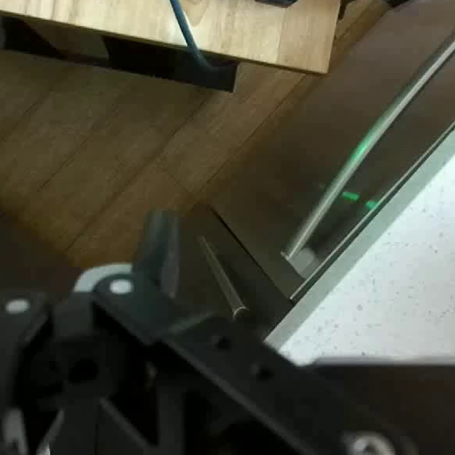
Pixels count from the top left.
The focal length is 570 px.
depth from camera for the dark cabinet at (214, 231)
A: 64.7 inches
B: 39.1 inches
B

